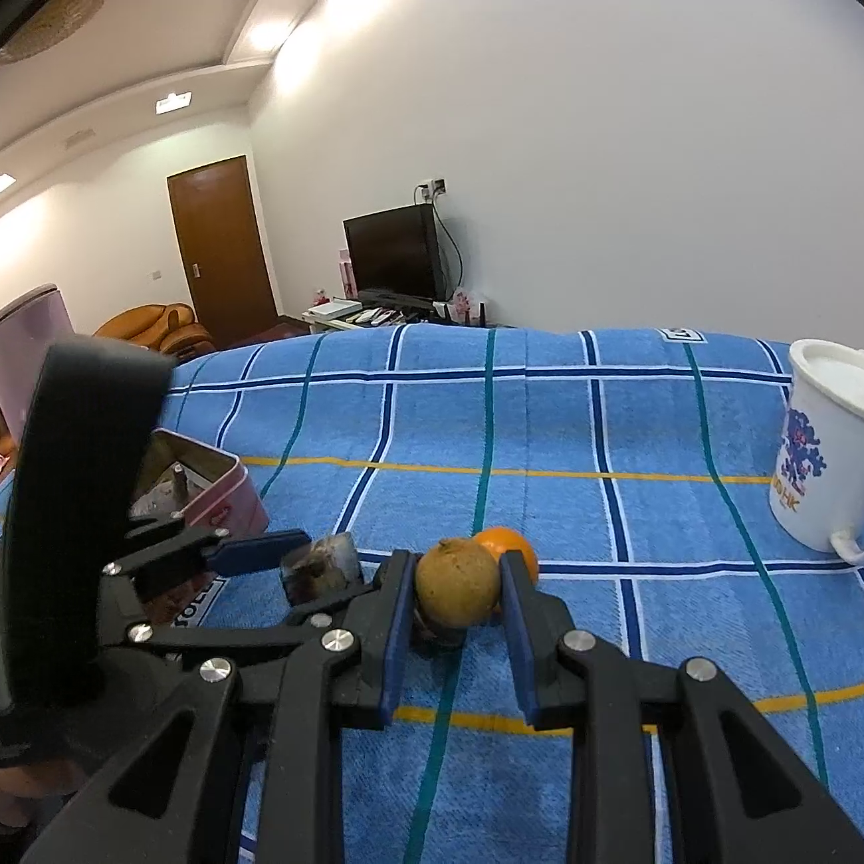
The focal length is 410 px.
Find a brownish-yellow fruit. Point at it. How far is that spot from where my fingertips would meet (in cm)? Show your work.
Where the fingertips would meet: at (457, 570), depth ≈ 12.9 cm
Brownish-yellow fruit: at (457, 577), depth ≈ 10.5 cm
Ahead = object depth - fingertip depth = 10.5 - 12.9 = -2.4 cm
Right of the fingertips ≈ 0.0 cm
Down from the fingertips ≈ -0.5 cm
Total distance = sqrt(ahead^2 + right^2 + down^2) = sqrt((-2.4)^2 + 0.0^2 + (-0.5)^2) = 2.5 cm
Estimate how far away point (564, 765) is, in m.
0.111
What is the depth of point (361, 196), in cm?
197.6
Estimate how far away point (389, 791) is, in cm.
10.8
